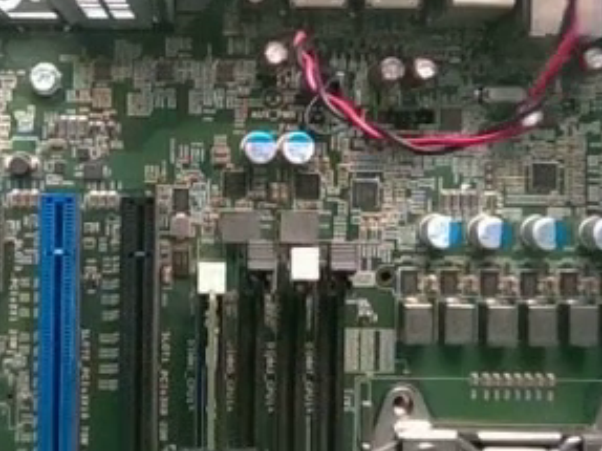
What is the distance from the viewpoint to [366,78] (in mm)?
216

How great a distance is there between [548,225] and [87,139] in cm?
11.8

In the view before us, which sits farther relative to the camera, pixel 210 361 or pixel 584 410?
pixel 584 410

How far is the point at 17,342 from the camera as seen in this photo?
21.0 cm

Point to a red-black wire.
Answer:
(449,141)

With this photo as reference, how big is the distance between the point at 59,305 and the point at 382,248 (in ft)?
0.276

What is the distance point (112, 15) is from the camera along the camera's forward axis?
192 mm

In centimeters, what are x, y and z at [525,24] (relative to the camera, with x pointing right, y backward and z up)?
(5.0, -19.3, 4.6)

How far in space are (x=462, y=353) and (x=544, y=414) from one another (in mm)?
26

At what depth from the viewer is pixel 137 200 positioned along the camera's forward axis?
201 mm

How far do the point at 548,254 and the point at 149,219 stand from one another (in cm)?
10.3

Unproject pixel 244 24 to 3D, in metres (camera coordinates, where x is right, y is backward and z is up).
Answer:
(-0.015, -0.213, 0.053)

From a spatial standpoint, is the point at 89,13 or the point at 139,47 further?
the point at 139,47

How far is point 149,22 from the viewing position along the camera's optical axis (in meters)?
0.203

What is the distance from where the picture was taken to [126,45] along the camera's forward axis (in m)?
0.209

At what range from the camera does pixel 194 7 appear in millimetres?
210

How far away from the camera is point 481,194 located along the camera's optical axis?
0.731 feet
